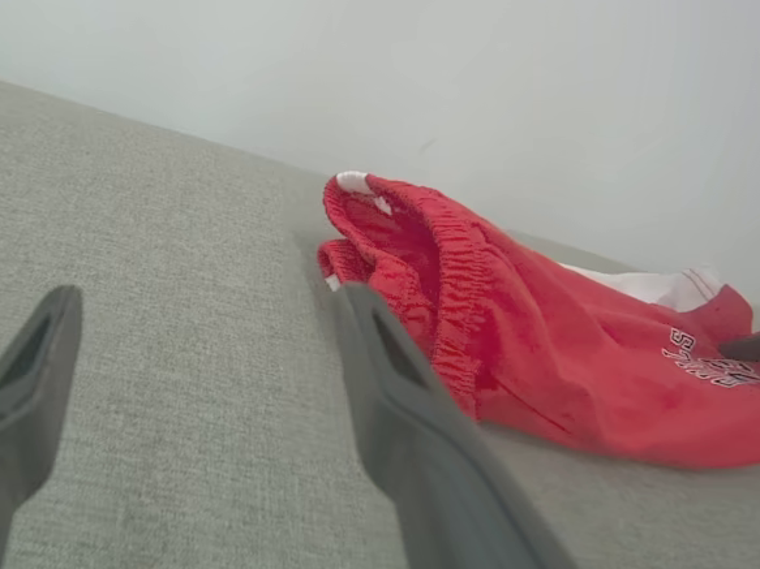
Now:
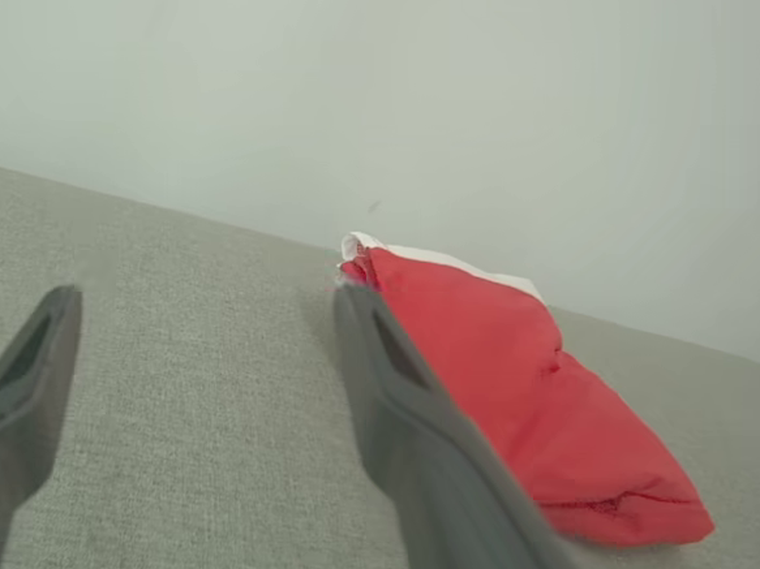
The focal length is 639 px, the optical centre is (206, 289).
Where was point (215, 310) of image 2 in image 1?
[264, 253]
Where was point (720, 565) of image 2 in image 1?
out of view
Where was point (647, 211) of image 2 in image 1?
[726, 161]
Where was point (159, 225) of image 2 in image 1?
[200, 157]
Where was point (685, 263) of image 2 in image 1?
[759, 220]
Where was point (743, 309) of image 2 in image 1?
out of view
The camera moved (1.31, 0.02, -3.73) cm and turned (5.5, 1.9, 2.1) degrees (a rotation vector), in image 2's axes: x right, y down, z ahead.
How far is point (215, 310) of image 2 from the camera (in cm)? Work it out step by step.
Same point in image 1: (264, 253)
Lens distortion: small
Corrected for the turn = (264, 253) rotated by (-5.5, -1.9, -2.1) degrees = (242, 313)
Parallax in x = 242 - 215 = 27 px
Pixels from centre = 242 - 206 = 36 px
Depth = (focal length × move right - pixels from centre × move ahead) / parallax = (639 × 1.31 - 36 × (-3.73)) / 27 = (837.09 - (-134.28)) / 27 = 971.37 / 27 = 36.0 cm
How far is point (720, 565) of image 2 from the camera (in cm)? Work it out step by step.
Same point in image 1: out of view, so can't triangulate
Depth by eye ≈ 29.4 cm
